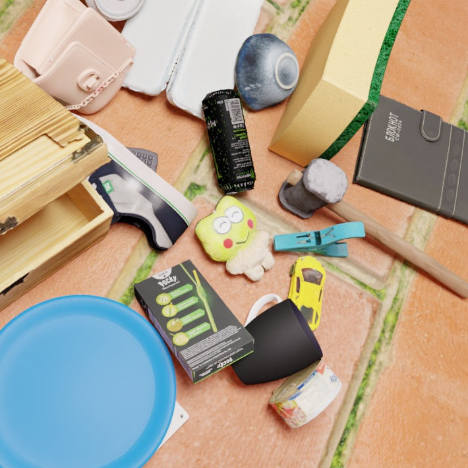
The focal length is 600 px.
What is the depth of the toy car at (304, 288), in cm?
81.7
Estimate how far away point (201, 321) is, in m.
0.71
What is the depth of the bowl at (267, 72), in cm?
86.2
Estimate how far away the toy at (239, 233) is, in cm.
80.3
